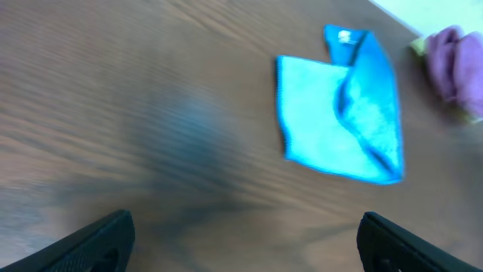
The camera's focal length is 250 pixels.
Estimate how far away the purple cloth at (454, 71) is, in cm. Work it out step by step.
Real span ≈ 16.9 cm
Edges: (454, 26), (454, 101)
Apparent span = 101 - 26 = 75 px
Distance = focal length · real span / apparent span = 250 · 16.9 / 75 = 56.3 cm
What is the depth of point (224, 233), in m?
0.19
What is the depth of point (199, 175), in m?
0.20
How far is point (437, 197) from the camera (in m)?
0.37
